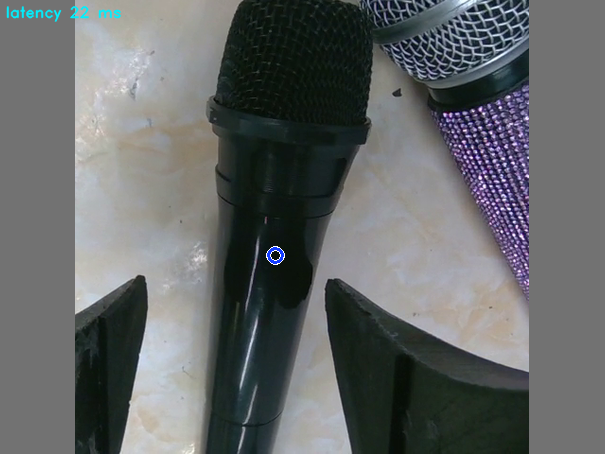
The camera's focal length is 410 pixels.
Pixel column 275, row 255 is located 33 millimeters from the end effector's fingertips.
